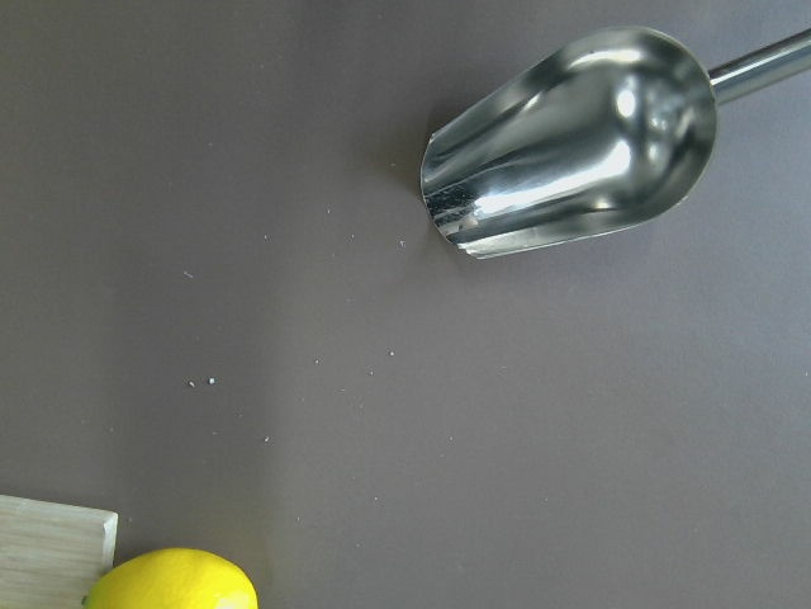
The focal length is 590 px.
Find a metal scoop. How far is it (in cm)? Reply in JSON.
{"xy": [570, 141], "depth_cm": 30.6}
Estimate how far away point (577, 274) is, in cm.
34.2
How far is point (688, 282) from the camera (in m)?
0.347
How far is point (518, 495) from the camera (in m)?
0.356
